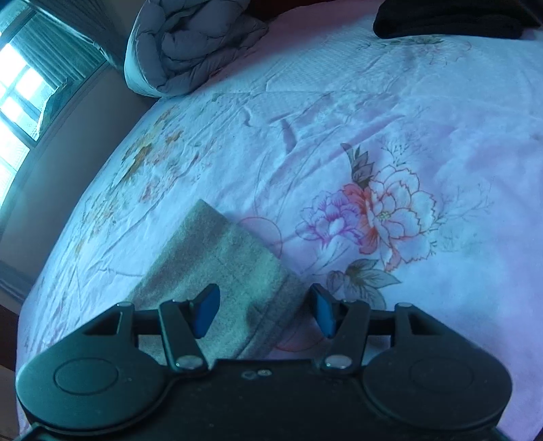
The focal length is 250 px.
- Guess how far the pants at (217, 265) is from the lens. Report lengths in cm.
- 17.0 cm or so.
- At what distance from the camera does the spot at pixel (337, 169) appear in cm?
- I'd estimate 18.9 cm.
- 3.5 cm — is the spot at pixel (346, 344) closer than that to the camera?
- Nope.
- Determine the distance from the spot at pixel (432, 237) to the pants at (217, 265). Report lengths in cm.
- About 14.0 cm.
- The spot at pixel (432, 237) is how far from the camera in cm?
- About 12.6 cm.
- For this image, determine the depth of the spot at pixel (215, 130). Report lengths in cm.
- It's about 36.2 cm away.
